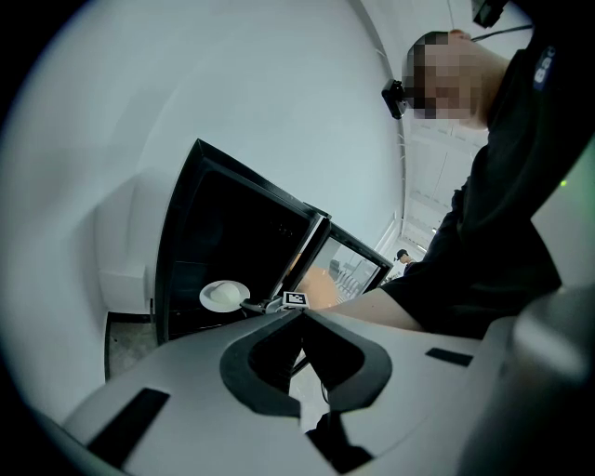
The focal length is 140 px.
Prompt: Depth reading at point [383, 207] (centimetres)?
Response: 233.1 cm

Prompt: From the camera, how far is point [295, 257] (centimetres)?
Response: 47.5 cm

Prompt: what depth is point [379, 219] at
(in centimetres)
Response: 249.6 cm

